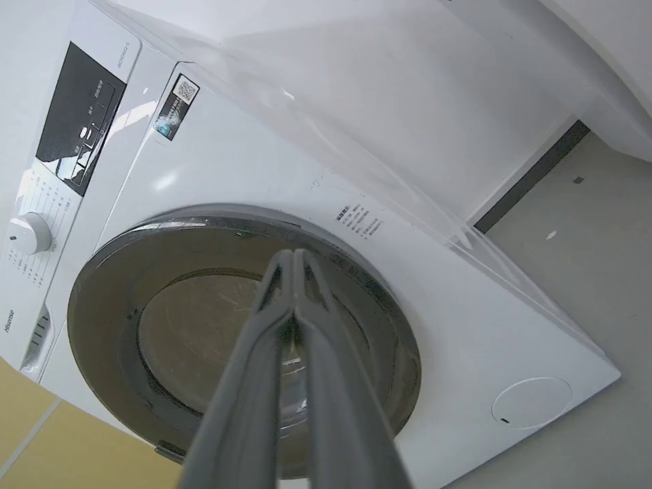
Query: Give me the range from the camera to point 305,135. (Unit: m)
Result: 0.405 m
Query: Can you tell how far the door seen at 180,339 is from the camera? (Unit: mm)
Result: 509 mm
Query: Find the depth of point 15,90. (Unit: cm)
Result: 78.6 cm
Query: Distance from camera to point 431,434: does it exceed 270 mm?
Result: yes
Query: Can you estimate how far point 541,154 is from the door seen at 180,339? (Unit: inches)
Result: 35.9 in
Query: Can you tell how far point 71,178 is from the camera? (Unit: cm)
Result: 37.6 cm
